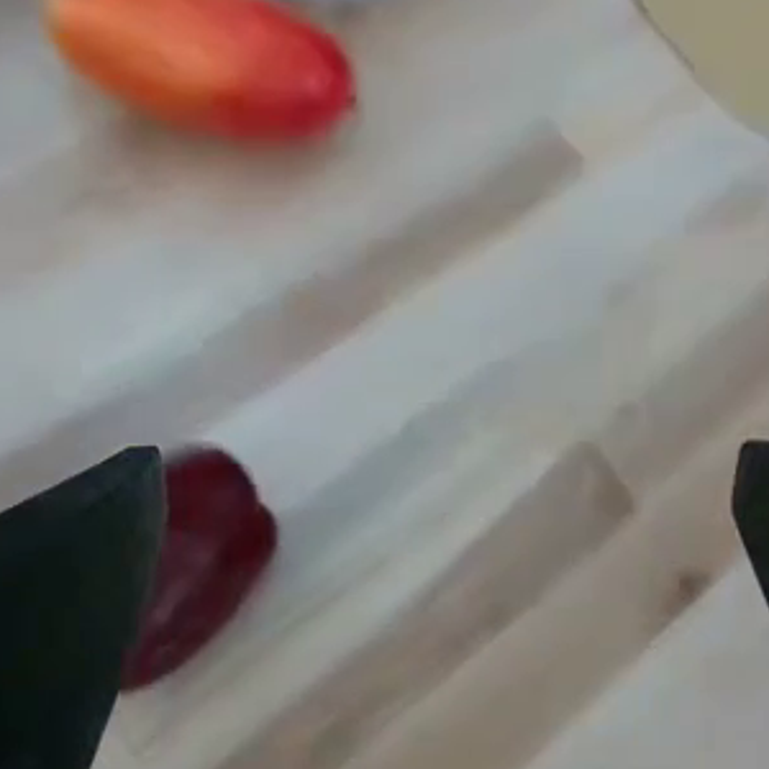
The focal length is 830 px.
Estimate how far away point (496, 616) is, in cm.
32.9
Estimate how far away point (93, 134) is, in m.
0.349
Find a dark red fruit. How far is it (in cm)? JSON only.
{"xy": [201, 547], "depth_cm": 26.7}
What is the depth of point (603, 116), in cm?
40.2
